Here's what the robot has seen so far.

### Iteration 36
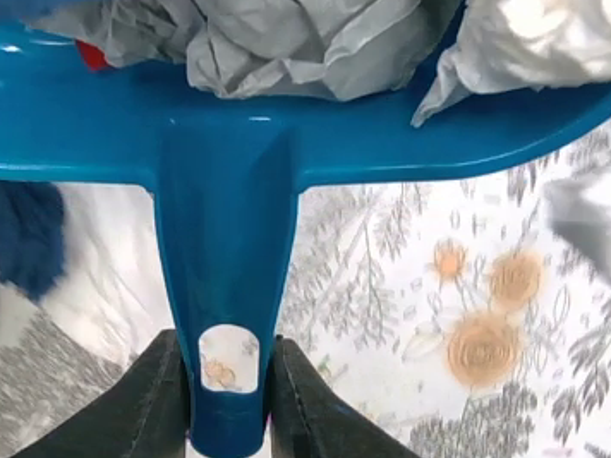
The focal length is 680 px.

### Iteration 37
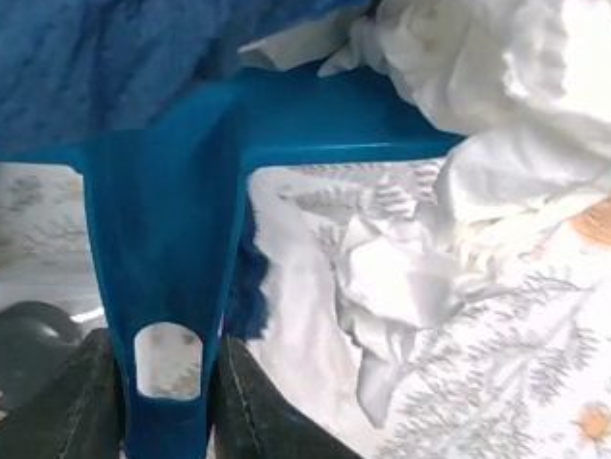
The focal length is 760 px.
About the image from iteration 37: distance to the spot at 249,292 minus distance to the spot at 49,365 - 15.2 centimeters.
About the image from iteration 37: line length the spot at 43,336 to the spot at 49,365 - 0.9 centimeters.
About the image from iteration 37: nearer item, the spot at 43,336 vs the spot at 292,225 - The spot at 43,336.
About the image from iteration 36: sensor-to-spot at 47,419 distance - 34.3 centimeters.
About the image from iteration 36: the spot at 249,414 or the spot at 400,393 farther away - The spot at 400,393.
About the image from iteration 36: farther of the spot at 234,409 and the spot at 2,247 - The spot at 2,247.
